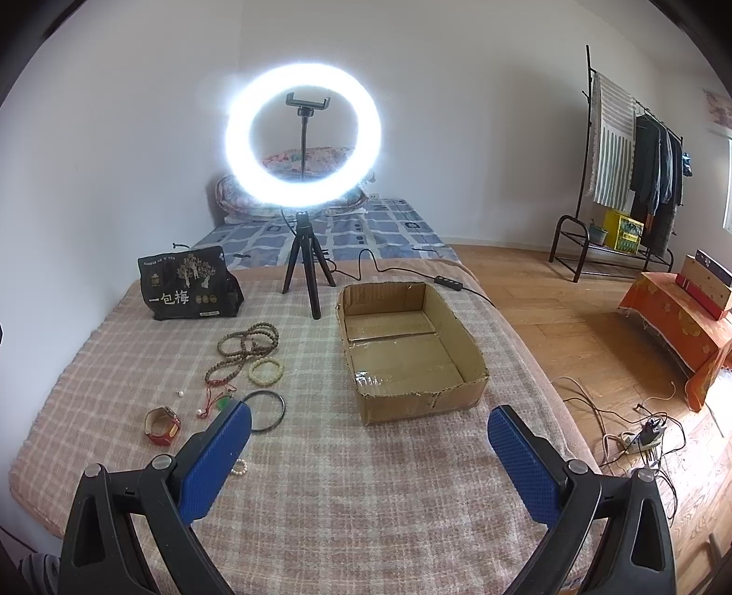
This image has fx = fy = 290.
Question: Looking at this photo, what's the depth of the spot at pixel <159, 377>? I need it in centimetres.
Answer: 38.1 centimetres.

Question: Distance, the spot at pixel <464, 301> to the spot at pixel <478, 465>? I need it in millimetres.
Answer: 381 millimetres.

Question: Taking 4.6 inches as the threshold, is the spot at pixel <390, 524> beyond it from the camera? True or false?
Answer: True.

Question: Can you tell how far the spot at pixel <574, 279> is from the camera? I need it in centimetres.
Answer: 148.6 centimetres.

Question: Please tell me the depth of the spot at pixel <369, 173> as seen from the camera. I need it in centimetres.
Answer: 122.3 centimetres.

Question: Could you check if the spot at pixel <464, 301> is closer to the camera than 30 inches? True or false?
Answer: True.

